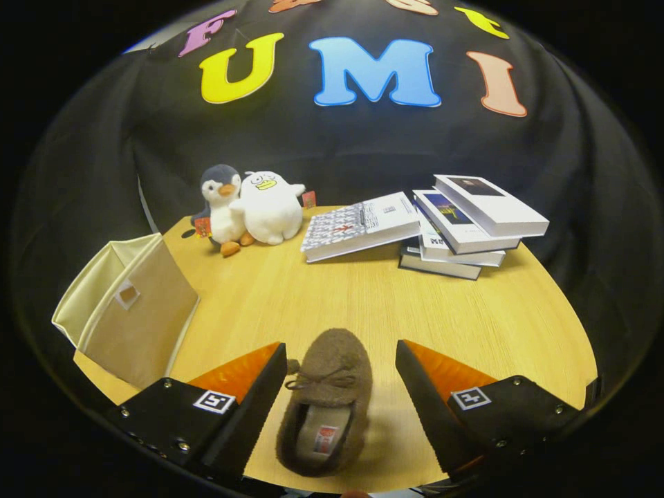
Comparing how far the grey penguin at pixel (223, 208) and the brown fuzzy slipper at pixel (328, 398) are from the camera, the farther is the grey penguin.
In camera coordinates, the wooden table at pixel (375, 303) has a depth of 367 millimetres.
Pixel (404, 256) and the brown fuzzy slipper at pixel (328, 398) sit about 316 millimetres from each other.
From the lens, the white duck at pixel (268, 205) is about 506 millimetres away.
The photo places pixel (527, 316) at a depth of 276 millimetres.
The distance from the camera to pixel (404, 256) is 417 millimetres.
